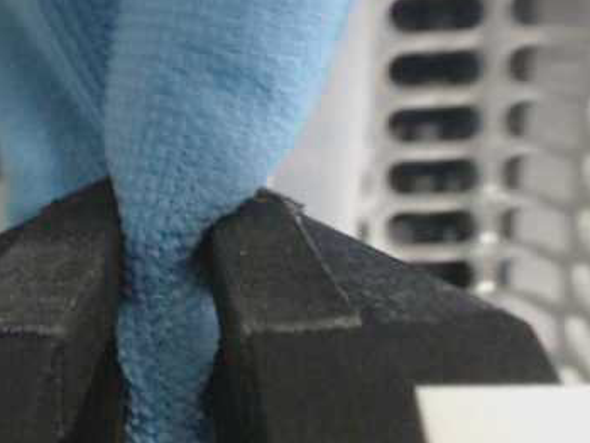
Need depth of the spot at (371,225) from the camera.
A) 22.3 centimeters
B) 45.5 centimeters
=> A) 22.3 centimeters
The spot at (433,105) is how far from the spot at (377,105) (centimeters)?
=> 1.1 centimeters
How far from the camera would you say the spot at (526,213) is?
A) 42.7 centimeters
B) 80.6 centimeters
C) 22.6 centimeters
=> C) 22.6 centimeters
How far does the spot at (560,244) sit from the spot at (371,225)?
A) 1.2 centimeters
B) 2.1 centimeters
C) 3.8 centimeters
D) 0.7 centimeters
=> C) 3.8 centimeters
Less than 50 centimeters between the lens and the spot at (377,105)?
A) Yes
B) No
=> A) Yes
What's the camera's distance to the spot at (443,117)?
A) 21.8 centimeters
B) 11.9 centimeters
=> A) 21.8 centimeters
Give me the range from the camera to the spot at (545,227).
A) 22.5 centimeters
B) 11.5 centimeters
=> A) 22.5 centimeters
